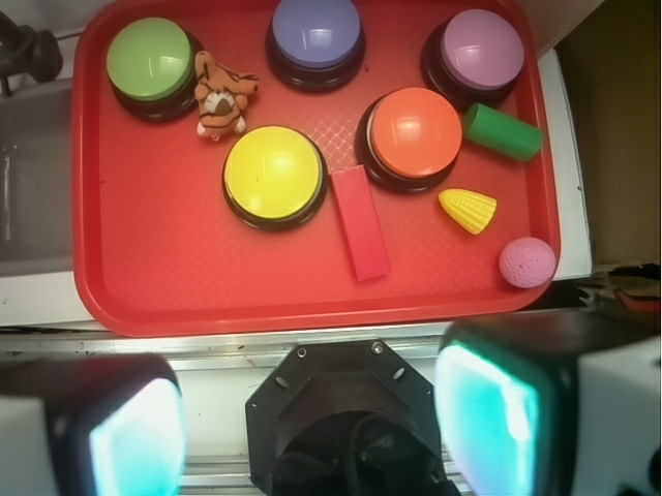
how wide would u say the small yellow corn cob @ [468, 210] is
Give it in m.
Best guess: 0.028 m.

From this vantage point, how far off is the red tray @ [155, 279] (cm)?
29.0 cm from the camera.

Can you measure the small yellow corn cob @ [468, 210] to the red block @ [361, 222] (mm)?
Straight line: 85 mm.

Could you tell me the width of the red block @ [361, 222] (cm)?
Best guess: 2.9 cm.

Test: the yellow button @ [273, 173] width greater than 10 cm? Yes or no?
no

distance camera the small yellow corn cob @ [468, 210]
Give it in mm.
269 mm or so.

